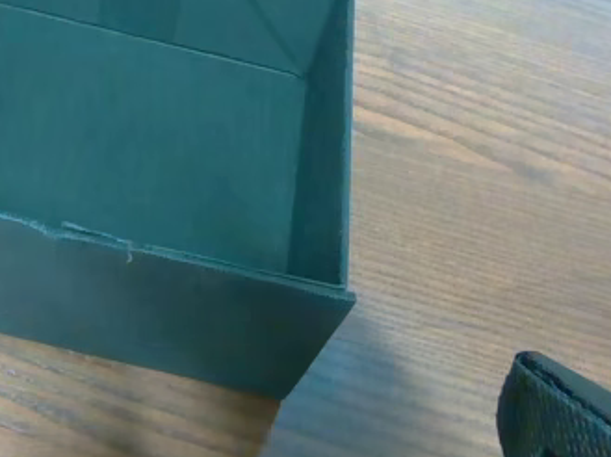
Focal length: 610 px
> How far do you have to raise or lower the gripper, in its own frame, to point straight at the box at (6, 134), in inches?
down 1.3
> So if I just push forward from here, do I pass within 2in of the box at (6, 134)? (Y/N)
N
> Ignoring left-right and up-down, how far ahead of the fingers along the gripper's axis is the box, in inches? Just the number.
7.1
